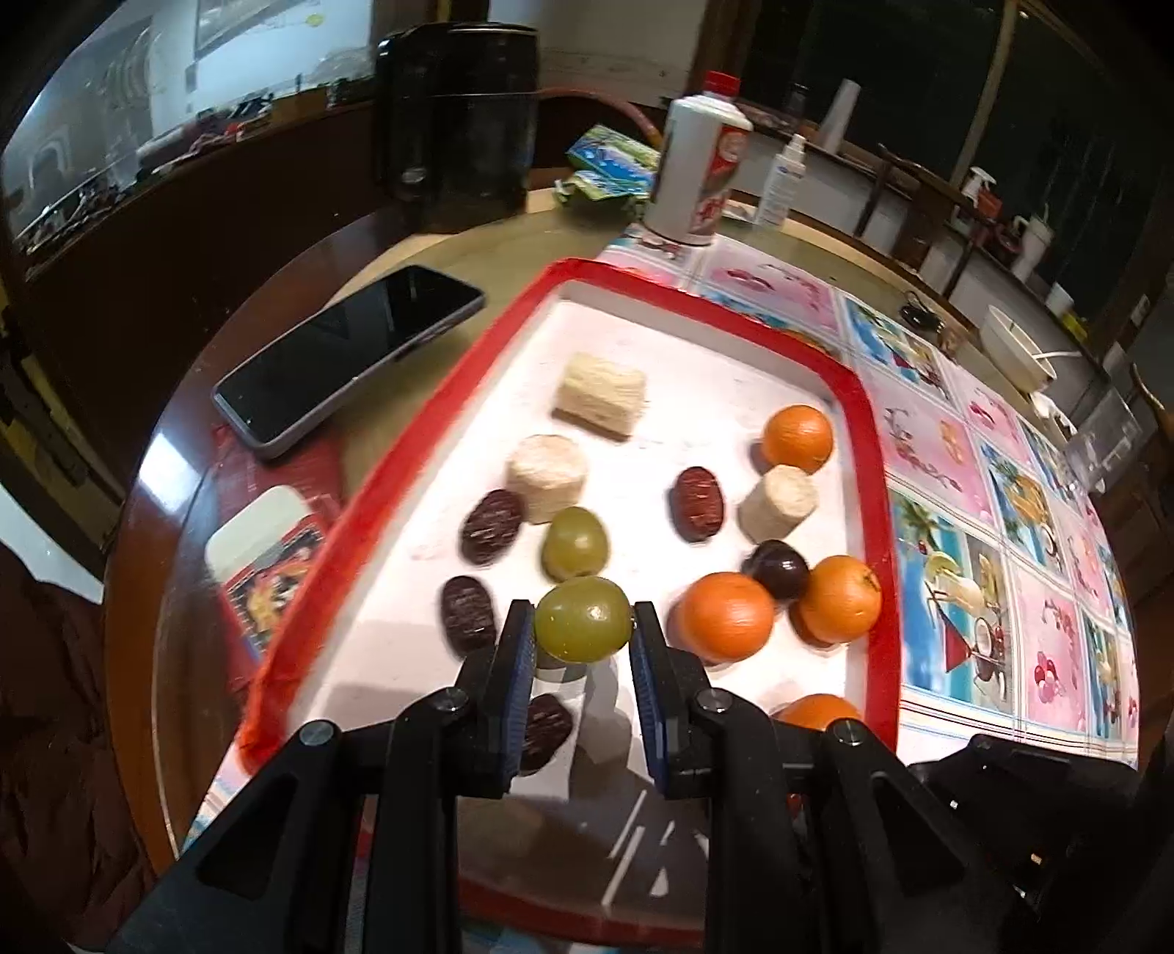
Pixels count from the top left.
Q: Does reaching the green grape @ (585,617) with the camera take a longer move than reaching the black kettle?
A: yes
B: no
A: B: no
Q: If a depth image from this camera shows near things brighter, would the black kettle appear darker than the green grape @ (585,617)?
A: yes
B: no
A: A: yes
